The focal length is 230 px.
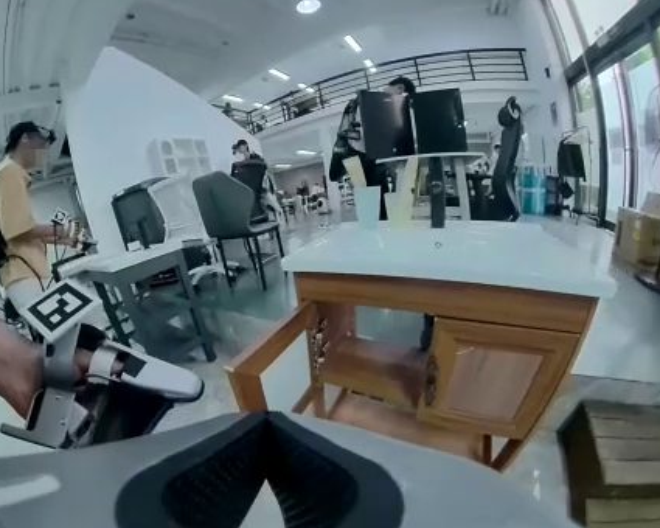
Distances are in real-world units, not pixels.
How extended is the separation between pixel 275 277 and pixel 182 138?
116.11 inches

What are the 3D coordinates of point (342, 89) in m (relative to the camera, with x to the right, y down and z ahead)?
(0.493, -4.344, 5.435)

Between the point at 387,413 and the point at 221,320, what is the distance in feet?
3.530

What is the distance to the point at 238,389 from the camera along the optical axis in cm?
31.3

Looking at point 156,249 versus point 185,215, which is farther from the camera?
point 185,215

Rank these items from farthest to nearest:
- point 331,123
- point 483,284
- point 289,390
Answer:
point 331,123 > point 289,390 > point 483,284

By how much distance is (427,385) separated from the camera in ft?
1.480

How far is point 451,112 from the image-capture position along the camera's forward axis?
1.438 m

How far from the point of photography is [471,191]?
144.1 cm

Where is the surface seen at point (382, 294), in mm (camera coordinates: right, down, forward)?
(97, 53, 435)

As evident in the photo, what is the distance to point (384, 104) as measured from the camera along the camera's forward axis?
1.461m

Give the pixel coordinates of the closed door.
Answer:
(493, 376)

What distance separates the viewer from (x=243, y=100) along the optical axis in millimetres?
6401

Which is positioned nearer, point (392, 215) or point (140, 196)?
point (392, 215)

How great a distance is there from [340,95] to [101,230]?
18.537 ft

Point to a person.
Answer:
(16, 221)

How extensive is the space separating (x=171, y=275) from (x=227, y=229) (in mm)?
995

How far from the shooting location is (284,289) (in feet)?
5.062

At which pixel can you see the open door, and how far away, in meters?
[274, 345], 0.394 meters

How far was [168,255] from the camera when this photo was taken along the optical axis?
0.969 m
